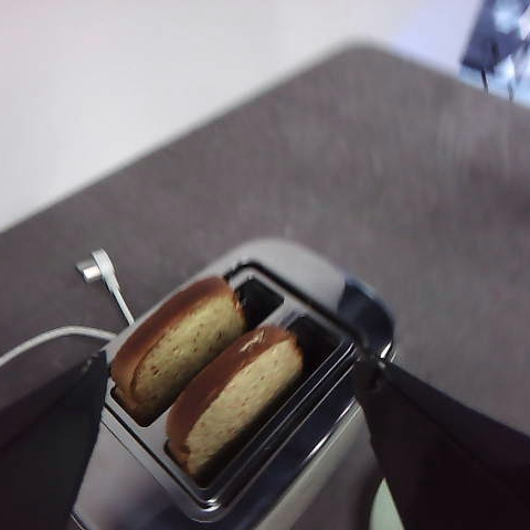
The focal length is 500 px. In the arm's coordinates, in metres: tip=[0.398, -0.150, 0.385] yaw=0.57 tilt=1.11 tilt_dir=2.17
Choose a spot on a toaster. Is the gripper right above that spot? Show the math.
Toaster: pixel (246, 441)
Where the gripper would land: below the picture
Offset right in the picture ≈ 0.000 m
Offset up in the picture ≈ 0.059 m
Picture right, in the arm's axes = (cos(yaw), sin(yaw)) = (cos(0.57), sin(0.57)) = (0.842, 0.540)
Picture up, in the arm's axes = (-sin(yaw), cos(yaw)) = (-0.540, 0.842)
Move = offset right × picture right + offset up × picture up = 0.000 × (0.842, 0.540) + 0.059 × (-0.540, 0.842) = (-0.032, 0.050) m
New position = tip + move = (0.398, -0.150) + (-0.032, 0.050) = (0.366, -0.100) m
Distance to move = √((-0.032)² + 0.050²) = 0.059 m
Lined up (within 0.02 m)? 0.059 ≥ 0.02, so no
